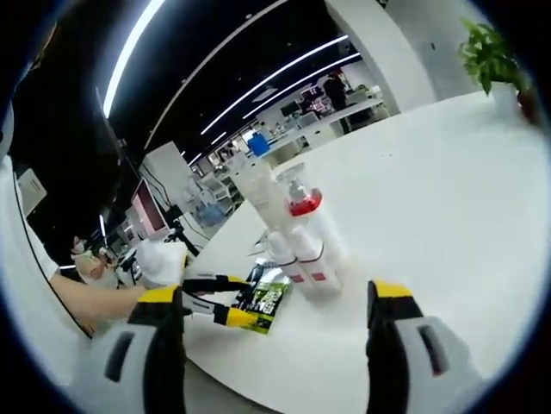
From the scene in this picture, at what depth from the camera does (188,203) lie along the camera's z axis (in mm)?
4075

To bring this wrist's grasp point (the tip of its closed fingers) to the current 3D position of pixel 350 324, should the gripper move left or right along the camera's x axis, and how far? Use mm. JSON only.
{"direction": "right", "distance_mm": 79}

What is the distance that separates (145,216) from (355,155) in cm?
93.3

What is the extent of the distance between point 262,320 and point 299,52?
16.035 feet

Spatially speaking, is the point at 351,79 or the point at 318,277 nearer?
the point at 318,277

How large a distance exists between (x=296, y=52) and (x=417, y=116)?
4.103m

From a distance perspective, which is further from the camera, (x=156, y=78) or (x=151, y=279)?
(x=156, y=78)

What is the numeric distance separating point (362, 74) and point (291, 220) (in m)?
5.988

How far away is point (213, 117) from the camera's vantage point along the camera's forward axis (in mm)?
4493

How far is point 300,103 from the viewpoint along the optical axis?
14.347 ft

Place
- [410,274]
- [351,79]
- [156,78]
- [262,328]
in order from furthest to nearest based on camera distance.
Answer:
[351,79] → [156,78] → [262,328] → [410,274]

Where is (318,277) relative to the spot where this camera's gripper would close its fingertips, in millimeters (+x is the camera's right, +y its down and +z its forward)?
(42, 30, 72)

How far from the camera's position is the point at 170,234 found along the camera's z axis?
607 millimetres

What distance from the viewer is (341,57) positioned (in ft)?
12.175

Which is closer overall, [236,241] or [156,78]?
[236,241]

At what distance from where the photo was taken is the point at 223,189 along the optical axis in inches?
136.40

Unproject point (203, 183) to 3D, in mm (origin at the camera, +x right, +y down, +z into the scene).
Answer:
(-1493, -481, 3621)

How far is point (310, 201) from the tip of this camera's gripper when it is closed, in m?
0.101

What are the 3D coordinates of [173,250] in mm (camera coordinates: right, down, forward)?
(-144, 64, 225)

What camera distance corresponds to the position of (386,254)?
8.56 inches

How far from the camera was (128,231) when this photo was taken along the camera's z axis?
1.229 metres

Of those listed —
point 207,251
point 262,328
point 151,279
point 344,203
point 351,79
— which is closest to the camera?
point 151,279

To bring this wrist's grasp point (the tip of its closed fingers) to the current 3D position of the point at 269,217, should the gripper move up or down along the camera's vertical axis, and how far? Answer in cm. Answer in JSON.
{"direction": "up", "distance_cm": 4.0}

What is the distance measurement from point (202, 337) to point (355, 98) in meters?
3.609

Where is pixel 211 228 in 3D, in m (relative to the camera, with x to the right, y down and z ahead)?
(-1.237, 0.438, 3.412)

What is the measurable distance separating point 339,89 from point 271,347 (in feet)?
13.593

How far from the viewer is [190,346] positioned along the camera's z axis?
0.801 ft
